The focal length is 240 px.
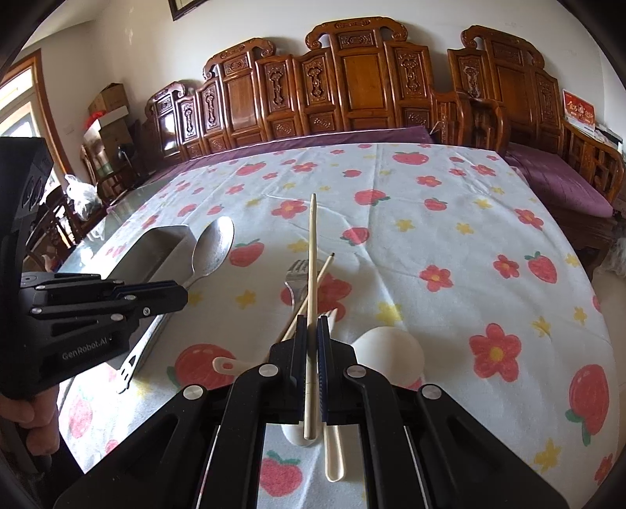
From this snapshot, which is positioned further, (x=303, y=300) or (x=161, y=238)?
(x=161, y=238)

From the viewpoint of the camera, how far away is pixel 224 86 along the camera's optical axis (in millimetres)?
1105

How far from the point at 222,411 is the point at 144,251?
354 mm

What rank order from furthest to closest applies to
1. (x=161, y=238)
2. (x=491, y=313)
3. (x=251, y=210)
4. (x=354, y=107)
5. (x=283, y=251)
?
(x=354, y=107) > (x=251, y=210) > (x=161, y=238) > (x=283, y=251) > (x=491, y=313)

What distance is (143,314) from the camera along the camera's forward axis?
4.62 inches

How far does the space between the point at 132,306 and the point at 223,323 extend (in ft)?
0.433

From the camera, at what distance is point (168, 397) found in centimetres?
17.6

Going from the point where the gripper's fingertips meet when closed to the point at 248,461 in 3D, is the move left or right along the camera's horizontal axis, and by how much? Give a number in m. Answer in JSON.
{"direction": "left", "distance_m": 0.017}

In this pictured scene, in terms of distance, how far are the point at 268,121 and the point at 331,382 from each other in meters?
1.399

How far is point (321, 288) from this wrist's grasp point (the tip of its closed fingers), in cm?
11.4

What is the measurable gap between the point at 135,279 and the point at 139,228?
254 millimetres

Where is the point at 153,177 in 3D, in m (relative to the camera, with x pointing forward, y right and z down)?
(1.389, -1.143, -0.624)

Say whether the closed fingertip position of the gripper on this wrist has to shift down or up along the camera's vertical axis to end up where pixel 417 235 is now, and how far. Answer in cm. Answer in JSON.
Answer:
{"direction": "up", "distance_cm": 7.2}

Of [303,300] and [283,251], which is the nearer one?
[303,300]

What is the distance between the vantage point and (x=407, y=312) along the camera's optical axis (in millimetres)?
201

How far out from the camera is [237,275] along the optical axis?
283 millimetres

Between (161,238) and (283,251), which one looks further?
(161,238)

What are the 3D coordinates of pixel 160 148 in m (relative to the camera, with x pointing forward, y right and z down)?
(1.475, -1.192, -0.912)

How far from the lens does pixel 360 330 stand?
199 mm

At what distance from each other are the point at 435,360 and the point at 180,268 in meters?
0.289

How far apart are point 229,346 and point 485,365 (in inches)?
8.99

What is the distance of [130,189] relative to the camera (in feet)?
4.423

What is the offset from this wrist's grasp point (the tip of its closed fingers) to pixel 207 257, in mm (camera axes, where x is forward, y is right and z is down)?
(45, -82, -42)

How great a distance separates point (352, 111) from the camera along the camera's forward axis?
1.013 meters

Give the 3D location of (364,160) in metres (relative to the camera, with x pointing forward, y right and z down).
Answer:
(0.460, 0.110, -0.215)

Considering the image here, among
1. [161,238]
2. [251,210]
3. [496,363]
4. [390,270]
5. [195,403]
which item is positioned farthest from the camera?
[251,210]

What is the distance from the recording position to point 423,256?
9.61 inches
